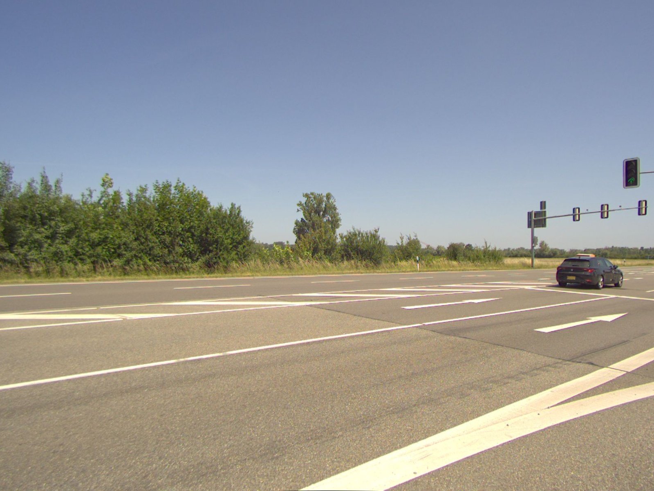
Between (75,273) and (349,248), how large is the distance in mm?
18597

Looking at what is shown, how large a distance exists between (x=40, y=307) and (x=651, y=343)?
1188cm

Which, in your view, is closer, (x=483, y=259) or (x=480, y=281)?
(x=480, y=281)

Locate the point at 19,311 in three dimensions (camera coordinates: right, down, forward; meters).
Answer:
(-6.40, 1.32, 8.43)

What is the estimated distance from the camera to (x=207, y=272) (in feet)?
66.4

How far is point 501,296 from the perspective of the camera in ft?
43.0

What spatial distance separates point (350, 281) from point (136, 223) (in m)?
11.1

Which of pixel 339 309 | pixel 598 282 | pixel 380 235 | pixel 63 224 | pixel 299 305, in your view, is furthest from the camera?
pixel 380 235

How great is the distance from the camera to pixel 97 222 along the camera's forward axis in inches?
760

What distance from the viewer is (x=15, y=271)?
652 inches

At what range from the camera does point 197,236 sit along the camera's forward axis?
72.9 feet

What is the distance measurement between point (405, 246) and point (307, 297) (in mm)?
24465

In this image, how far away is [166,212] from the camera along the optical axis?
69.9 ft

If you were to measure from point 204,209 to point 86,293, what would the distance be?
1101 cm

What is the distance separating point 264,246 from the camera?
27858mm

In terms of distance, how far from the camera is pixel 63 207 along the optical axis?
746 inches

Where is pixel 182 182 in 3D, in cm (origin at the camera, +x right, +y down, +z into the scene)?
(-812, -341, 2273)

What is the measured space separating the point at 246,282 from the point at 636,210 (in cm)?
3880

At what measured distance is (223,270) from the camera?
861 inches

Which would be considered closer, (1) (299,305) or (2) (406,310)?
(2) (406,310)

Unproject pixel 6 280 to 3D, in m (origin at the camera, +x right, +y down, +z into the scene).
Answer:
(-12.12, 1.25, 15.32)

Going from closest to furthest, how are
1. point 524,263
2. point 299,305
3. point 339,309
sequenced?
point 339,309, point 299,305, point 524,263

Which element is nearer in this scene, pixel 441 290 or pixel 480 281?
pixel 441 290
